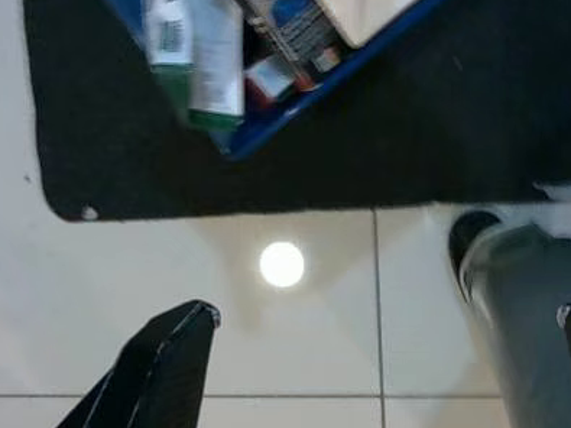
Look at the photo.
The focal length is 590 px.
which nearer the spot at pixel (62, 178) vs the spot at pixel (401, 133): the spot at pixel (401, 133)
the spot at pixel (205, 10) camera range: 47.1cm
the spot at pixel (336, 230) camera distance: 63.7cm
